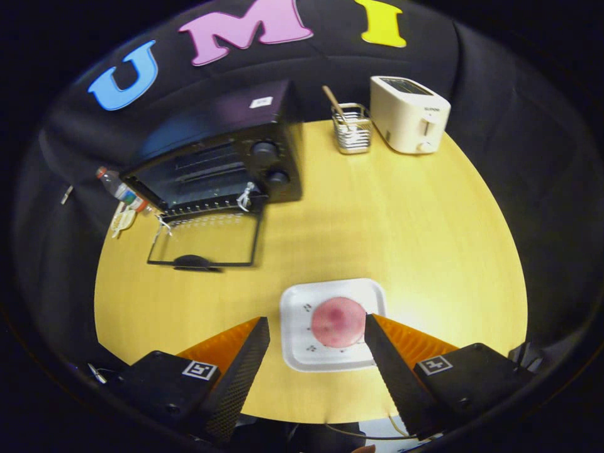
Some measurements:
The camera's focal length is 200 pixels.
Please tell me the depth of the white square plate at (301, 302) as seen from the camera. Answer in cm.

It's about 28.7 centimeters away.

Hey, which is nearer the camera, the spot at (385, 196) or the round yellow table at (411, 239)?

That's the round yellow table at (411, 239).

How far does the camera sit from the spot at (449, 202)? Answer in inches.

The spot at (449, 202) sits about 12.9 inches away.

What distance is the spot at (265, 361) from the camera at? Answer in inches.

9.5 inches or so.

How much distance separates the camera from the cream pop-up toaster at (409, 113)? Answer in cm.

Depth: 29.7 centimeters.

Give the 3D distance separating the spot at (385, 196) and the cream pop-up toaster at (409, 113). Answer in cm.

My estimate is 21.0 centimeters.

